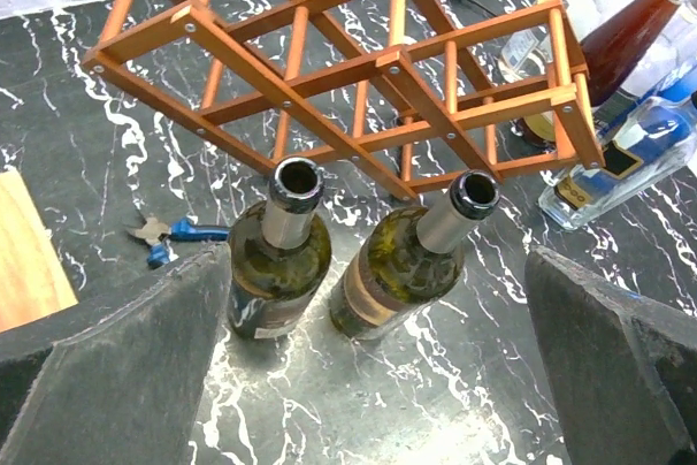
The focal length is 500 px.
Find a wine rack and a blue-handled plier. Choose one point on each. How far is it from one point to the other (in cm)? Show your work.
Wine rack: at (434, 116), depth ≈ 44.2 cm
Blue-handled plier: at (183, 231), depth ≈ 49.7 cm
Gap in the image plane ≈ 26.7 cm
Depth gap = 49.7 - 44.2 = 5.5 cm
Distance = sqrt(gap in the image plane^2 + depth gap^2) = sqrt(26.7^2 + 5.5^2) = 27.3 cm
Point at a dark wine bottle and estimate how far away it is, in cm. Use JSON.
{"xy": [620, 39], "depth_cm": 53.7}
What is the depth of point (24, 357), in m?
0.065
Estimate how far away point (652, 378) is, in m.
0.079
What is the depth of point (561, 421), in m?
0.119
